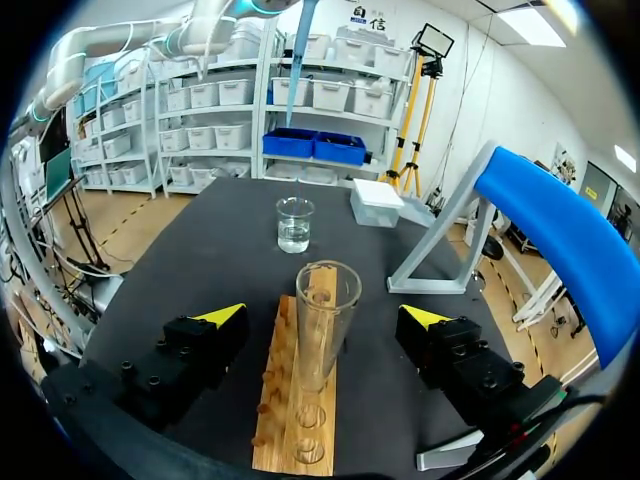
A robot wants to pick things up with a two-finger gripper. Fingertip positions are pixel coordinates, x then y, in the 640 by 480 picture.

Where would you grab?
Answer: [[270, 220], [318, 223]]

